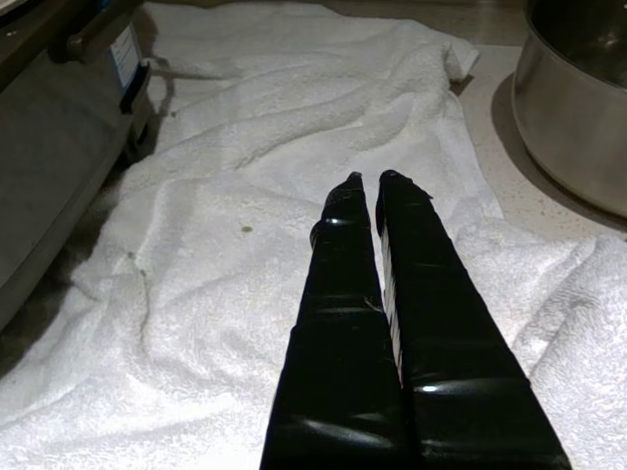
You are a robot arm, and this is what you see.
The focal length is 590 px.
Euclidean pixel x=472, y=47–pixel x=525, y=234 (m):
0.23
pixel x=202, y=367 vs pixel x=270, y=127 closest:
pixel x=202, y=367
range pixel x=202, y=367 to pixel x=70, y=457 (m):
0.08
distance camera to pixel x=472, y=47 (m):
0.53
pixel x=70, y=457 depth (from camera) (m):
0.29
